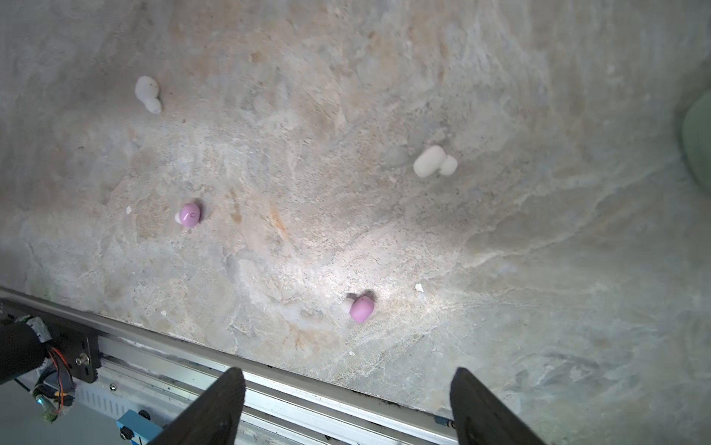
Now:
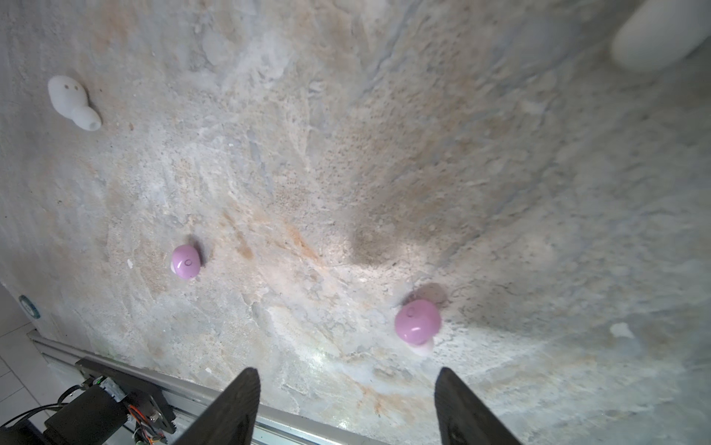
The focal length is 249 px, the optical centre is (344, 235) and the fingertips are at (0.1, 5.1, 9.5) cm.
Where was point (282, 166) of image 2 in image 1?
[278, 172]
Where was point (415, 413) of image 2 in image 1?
[320, 344]
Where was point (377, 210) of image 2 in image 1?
[324, 208]
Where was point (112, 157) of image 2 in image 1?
[156, 133]
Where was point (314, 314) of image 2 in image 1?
[271, 267]
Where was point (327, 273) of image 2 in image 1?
[287, 240]
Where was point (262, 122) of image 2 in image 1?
[274, 147]
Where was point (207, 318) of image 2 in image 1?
[184, 264]
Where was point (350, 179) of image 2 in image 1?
[313, 189]
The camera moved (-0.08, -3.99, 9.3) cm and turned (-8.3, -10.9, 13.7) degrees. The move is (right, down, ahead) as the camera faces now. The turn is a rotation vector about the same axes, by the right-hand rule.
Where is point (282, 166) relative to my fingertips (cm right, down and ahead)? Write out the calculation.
Same point in image 1: (278, 172)
Lens distortion: small, but non-square pixels can throw off triangulation
Depth ≈ 11.7 cm
Right of the camera ≈ -2.9 cm
Down from the camera ≈ -3.0 cm
From the fingertips = (right, down, depth) − fingertips = (-2.9, -3.0, 11.7) − (0.1, 5.1, 9.5) = (-3.0, -8.1, 2.2) cm
Would closing now pinch that exact spot? no
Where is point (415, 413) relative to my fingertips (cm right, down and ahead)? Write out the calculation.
Same point in image 1: (320, 344)
Lens distortion: small
Without the rotation = (320, 344) rotated by (8.3, 10.9, -13.7) degrees = (388, 301)
Disparity in y = 301 − 413 = -112 px
Pixels from centre = 301 − 235 = 66 px
Depth = (focal length × move down − pixels from centre × move ahead) ÷ disparity = (249 × (-3.99) − 66 × 9.3) ÷ (-112) = (-993.51 − 613.8) ÷ (-112) = -1607.31 ÷ (-112) = 14.4 cm
Right of the camera ≈ 4.1 cm
Down from the camera ≈ 9.5 cm
From the fingertips = (right, down, depth) − fingertips = (4.1, 9.5, 14.4) − (0.1, 5.1, 9.5) = (4.0, 4.4, 4.9) cm
Would closing now pinch that exact spot? no
